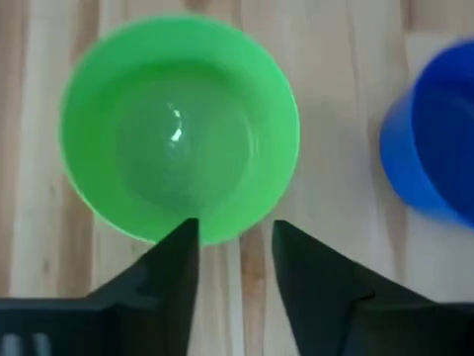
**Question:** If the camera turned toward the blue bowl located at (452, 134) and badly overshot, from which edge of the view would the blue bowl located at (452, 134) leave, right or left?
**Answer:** left

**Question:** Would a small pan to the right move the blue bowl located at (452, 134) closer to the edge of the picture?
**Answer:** no

